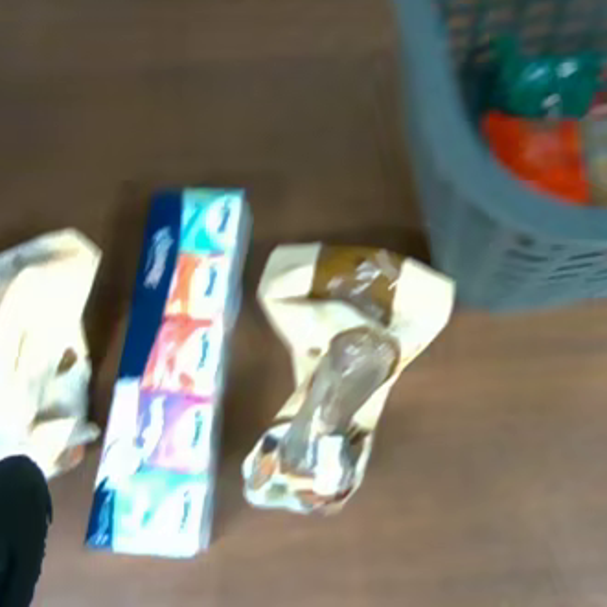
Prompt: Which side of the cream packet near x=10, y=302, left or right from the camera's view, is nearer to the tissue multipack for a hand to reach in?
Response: right

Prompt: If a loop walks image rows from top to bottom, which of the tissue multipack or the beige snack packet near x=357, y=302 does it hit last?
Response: the tissue multipack

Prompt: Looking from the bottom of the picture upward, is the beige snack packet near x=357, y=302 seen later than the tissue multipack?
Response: yes

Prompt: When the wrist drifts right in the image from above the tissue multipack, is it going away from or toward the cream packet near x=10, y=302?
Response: away from

